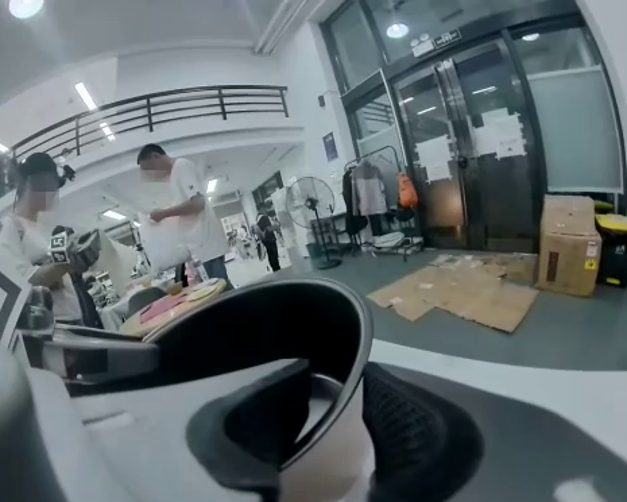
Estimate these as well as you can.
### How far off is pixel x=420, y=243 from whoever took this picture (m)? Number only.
2.66

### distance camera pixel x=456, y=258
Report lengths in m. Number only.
2.09

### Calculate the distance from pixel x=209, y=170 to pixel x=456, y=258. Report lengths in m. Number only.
4.96

